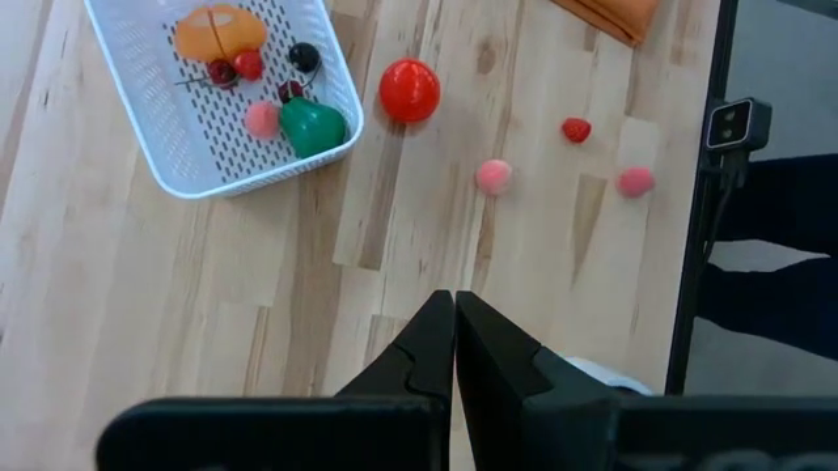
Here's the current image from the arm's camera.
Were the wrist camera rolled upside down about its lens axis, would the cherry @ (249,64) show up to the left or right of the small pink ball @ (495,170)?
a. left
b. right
b
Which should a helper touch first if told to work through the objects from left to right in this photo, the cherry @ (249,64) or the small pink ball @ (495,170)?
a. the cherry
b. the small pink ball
a
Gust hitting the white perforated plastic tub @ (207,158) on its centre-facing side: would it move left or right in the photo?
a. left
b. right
a
